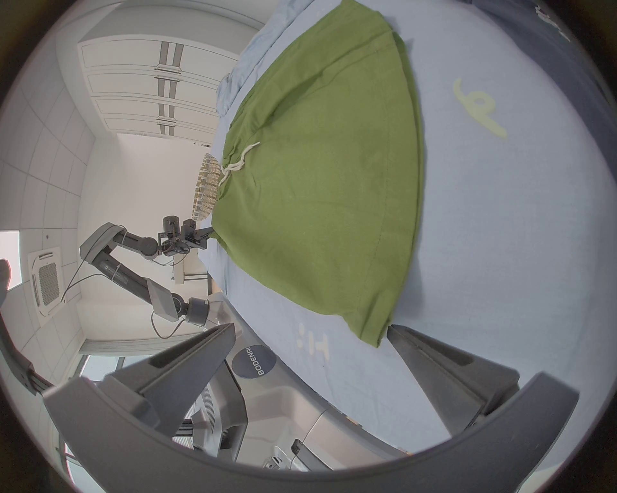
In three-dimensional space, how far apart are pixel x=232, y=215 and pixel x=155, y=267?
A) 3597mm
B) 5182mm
A)
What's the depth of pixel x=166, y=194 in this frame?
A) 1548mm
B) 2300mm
B)
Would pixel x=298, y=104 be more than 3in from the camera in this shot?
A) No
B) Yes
B)
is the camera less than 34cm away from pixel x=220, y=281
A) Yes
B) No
B)
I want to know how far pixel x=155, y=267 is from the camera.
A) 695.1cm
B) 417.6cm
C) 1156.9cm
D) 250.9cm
D)
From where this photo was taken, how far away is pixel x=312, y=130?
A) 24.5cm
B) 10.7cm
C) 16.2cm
C)
